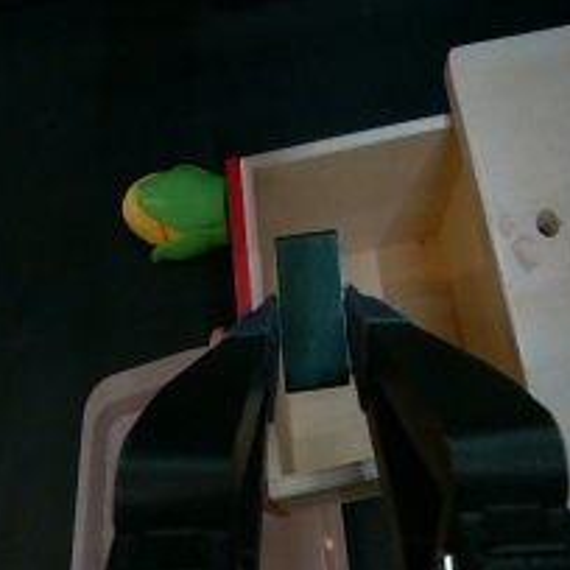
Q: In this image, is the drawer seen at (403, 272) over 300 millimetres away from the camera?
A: nope
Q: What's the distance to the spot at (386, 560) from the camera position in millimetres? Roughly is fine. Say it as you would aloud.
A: two hundred twenty-seven millimetres
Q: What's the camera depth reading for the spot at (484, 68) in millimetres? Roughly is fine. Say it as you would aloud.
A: one hundred seventy-five millimetres
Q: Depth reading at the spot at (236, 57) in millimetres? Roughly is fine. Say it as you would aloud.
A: three hundred thirty-five millimetres
